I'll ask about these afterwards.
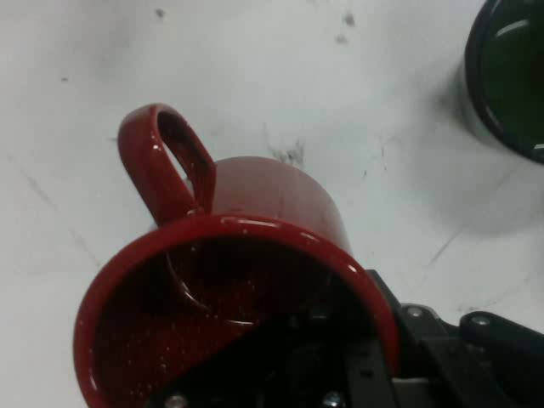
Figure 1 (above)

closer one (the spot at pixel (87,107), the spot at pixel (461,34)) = spot at pixel (461,34)
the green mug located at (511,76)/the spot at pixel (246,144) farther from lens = spot at pixel (246,144)
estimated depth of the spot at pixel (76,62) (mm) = 346
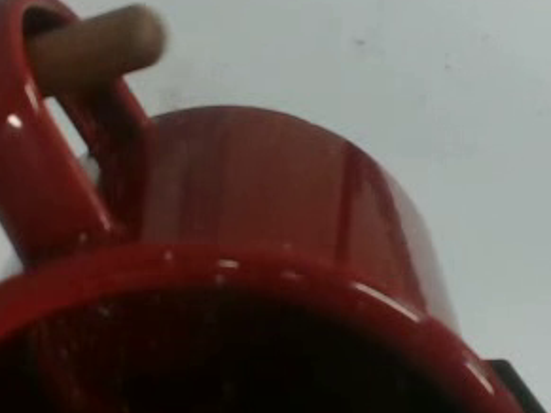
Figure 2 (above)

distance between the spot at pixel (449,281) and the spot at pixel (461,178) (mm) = 56
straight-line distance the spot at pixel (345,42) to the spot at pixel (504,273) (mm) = 142
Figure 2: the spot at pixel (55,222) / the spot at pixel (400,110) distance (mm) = 439
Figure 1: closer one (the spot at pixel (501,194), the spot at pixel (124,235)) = spot at pixel (501,194)
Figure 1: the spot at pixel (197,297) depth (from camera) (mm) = 199
